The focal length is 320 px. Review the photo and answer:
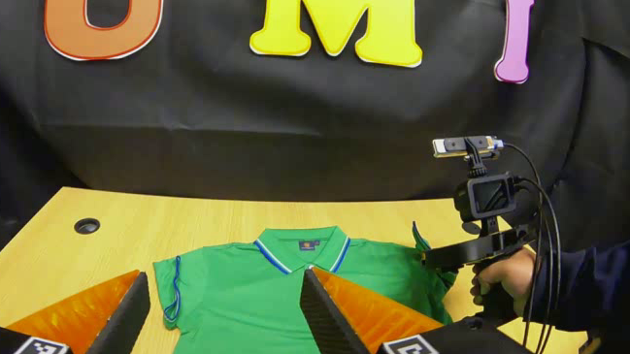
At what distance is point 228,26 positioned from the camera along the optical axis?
0.486 m

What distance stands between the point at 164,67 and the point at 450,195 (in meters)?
0.743

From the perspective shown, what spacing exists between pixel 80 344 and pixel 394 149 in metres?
0.657

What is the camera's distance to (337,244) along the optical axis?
1.777 feet

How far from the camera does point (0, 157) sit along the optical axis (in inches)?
17.53

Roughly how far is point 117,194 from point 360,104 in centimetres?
55.5

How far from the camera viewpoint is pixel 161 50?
1.555ft

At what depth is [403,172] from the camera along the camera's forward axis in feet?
2.273

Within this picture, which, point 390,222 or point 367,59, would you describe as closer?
point 367,59

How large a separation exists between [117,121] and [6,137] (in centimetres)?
31.6

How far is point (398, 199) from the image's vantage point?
73.0 cm

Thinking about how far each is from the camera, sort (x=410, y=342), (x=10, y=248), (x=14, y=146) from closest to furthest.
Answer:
(x=410, y=342) → (x=10, y=248) → (x=14, y=146)

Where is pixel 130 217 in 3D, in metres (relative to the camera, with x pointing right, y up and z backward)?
(-0.348, -0.097, -0.516)

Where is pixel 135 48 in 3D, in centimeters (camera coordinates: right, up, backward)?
(-32.0, 27.4, -45.7)

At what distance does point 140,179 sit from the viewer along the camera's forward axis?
1.903ft

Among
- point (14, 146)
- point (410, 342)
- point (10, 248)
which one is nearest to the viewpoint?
point (410, 342)

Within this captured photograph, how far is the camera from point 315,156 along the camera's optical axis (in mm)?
634

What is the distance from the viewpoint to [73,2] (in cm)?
37.6

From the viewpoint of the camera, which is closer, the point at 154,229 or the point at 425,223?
the point at 154,229

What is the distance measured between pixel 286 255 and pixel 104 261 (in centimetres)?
30.3

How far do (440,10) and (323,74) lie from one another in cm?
32.8

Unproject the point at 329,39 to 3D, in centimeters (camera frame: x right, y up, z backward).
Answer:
(4.0, 28.4, -52.5)

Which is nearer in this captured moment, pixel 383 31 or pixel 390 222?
pixel 383 31
